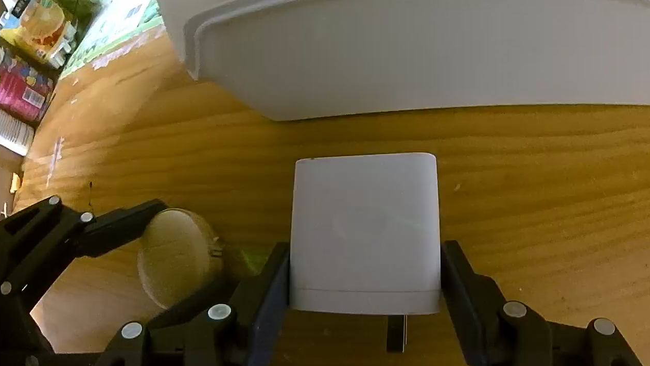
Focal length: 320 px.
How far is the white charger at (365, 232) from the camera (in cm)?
10.9
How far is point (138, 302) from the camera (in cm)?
14.1
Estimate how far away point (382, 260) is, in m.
0.10
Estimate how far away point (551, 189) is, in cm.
12.4
